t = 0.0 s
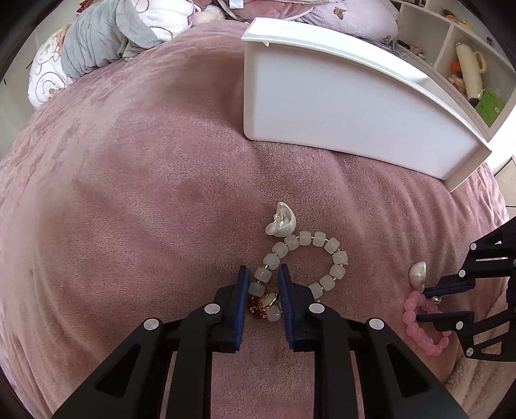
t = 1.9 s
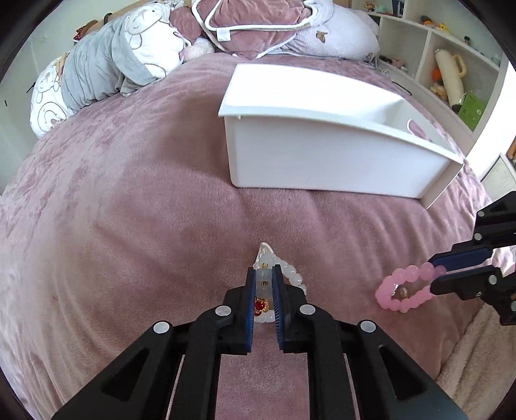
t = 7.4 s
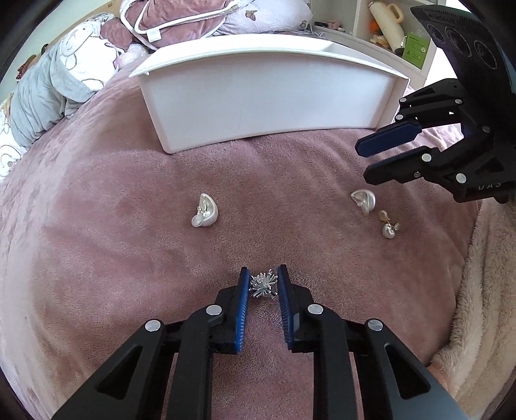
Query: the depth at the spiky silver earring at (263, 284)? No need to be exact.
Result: about 0.12m
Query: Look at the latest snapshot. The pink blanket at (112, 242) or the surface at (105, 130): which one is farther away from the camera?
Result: the surface at (105, 130)
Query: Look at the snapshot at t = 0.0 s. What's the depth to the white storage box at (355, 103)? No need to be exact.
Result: about 0.12m
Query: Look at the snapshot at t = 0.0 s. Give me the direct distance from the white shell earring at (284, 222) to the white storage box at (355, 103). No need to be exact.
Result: about 0.11m
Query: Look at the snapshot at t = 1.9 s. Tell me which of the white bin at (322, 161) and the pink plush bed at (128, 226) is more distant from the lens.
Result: the white bin
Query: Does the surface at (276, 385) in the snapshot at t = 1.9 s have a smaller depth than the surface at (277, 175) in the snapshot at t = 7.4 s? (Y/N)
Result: Y
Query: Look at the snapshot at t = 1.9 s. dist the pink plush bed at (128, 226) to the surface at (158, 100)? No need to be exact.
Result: about 0.29m
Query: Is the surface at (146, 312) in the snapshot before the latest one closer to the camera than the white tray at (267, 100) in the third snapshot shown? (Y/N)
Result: Y
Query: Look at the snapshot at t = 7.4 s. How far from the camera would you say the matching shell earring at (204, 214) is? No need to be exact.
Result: about 0.15m
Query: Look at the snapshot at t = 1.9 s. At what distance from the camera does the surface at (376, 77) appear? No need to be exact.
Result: about 0.52m
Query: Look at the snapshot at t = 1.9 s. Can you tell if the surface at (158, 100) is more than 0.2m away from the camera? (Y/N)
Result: Y
